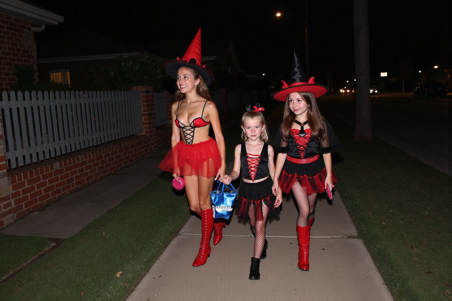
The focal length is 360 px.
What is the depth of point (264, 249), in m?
3.83
